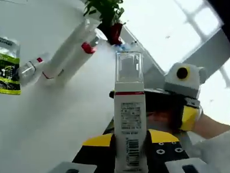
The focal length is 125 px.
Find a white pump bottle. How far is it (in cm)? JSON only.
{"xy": [129, 116], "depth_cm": 11.0}
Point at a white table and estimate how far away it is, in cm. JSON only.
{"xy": [25, 121], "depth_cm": 15.3}
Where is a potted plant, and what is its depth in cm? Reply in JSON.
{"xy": [106, 6], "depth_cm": 85.0}
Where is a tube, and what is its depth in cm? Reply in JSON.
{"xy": [69, 48], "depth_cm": 20.6}
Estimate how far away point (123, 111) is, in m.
0.11
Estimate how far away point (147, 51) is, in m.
2.45
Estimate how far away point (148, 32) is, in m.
2.38
